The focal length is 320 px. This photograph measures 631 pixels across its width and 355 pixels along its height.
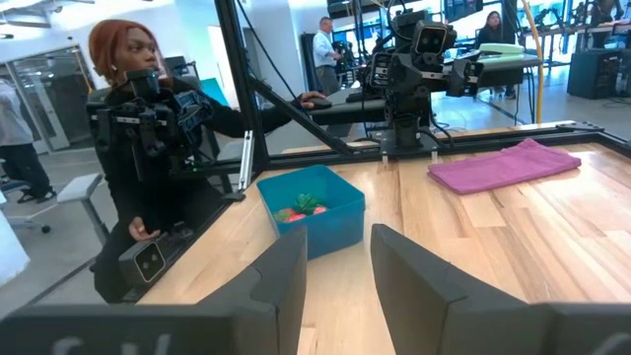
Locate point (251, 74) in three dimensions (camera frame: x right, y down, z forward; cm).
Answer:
(-14.1, -24.2, 73.6)

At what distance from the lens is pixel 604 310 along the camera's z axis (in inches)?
1.35

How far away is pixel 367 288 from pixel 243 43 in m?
0.596

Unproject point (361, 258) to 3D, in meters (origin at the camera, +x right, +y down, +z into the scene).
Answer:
(0.063, 0.103, 0.412)

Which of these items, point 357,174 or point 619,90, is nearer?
point 357,174

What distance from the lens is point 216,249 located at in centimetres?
49.6

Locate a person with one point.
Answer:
[120,202]

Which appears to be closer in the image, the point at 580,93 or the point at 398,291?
the point at 398,291

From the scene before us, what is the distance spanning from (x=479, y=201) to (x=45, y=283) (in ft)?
7.886

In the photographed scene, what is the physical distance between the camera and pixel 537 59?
916 millimetres

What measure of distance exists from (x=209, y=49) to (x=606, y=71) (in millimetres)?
4759

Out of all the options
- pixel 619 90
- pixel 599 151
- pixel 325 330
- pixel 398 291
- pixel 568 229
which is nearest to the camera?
pixel 398 291

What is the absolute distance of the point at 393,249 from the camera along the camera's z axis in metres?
0.084

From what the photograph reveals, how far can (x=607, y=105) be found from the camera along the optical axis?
318.4cm

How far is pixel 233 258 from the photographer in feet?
1.519

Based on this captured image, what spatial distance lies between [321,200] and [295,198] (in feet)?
0.157

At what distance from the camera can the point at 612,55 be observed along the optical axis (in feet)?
10.836

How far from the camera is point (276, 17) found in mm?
4442
